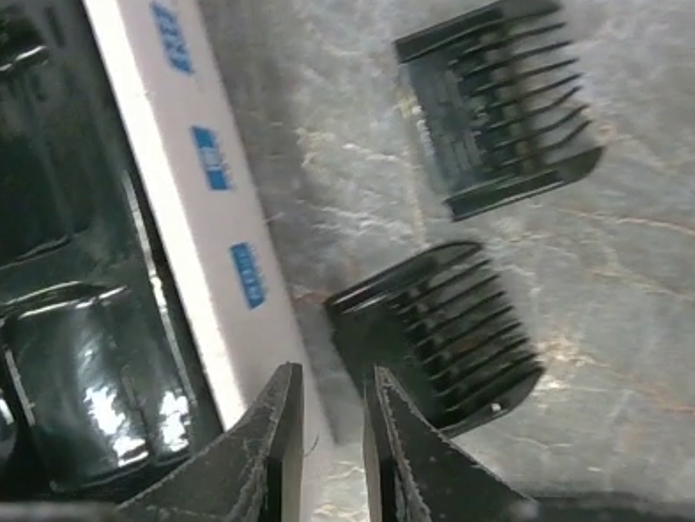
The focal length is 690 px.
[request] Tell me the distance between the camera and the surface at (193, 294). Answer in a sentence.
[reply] Its depth is about 142 mm.
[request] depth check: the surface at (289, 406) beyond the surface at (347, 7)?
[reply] No.
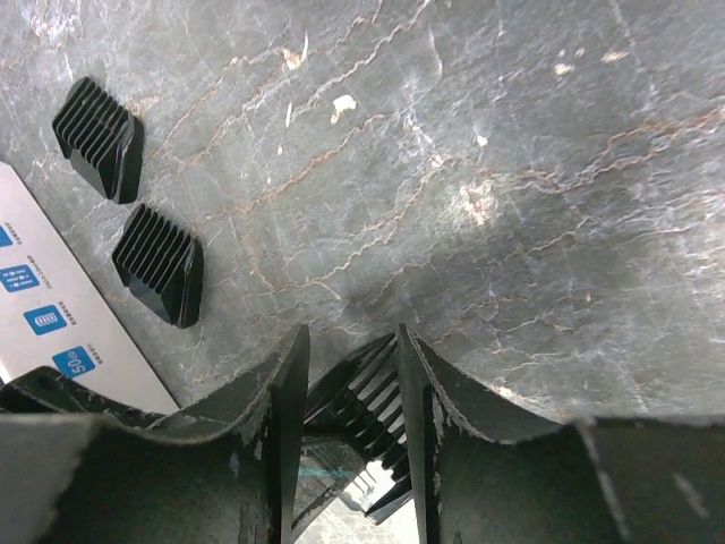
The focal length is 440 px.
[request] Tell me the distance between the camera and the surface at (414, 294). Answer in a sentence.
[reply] Its depth is about 147 mm.
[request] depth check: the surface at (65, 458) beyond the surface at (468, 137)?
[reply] No.
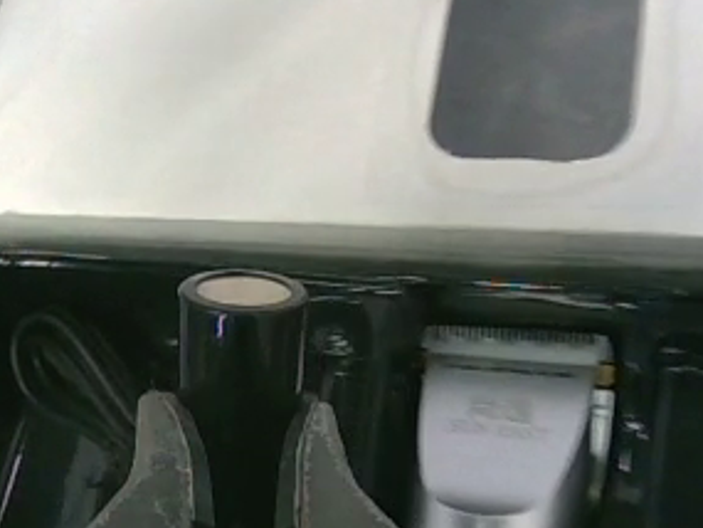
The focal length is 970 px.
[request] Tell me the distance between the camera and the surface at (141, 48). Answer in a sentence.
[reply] Its depth is about 263 mm.
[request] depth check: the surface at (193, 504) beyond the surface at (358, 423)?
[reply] No.
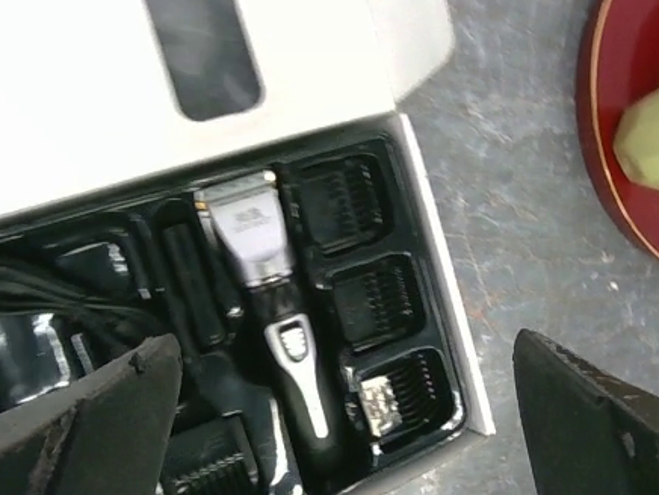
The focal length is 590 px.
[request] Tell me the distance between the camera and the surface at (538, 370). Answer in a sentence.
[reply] Its depth is about 127 mm.
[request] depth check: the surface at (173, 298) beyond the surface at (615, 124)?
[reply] No.
